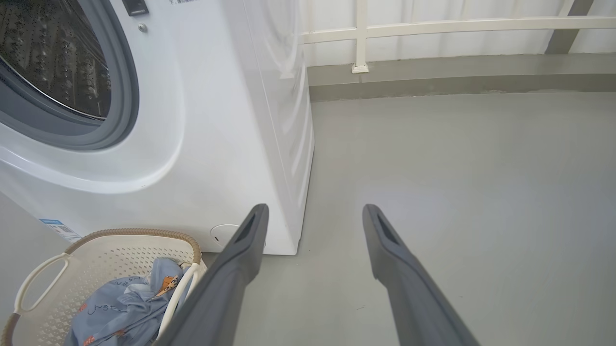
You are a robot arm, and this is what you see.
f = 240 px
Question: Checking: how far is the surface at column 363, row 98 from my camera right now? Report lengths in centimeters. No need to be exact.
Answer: approximately 98 cm

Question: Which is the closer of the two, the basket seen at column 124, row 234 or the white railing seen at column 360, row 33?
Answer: the basket

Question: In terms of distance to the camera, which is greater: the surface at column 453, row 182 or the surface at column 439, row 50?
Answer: the surface at column 439, row 50

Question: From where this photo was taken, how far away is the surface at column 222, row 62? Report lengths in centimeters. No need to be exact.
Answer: approximately 22 cm

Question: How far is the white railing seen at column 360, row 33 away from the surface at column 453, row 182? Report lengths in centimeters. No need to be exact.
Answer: approximately 68 cm

